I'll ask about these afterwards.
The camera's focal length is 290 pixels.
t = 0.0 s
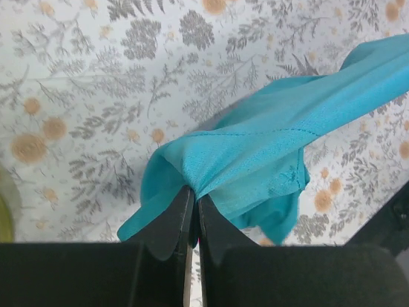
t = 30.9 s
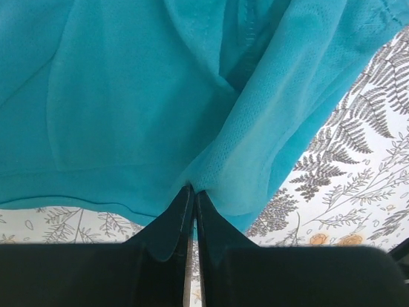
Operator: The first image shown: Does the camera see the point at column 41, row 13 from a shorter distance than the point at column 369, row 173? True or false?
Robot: true
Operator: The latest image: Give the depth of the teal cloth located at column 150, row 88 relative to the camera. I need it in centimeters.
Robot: 16.9
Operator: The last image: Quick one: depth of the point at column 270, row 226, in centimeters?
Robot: 26.9
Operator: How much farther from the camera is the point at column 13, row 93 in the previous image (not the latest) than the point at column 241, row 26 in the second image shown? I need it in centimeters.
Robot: 21.2
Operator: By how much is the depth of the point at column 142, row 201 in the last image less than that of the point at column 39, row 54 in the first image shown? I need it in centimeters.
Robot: 16.3
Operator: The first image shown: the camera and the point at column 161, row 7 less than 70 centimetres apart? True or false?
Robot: true
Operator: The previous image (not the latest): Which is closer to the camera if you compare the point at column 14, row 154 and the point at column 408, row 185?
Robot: point at column 14, row 154
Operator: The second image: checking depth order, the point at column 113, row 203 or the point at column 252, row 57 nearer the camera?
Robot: point at column 252, row 57
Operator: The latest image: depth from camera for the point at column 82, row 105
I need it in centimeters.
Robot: 16.8
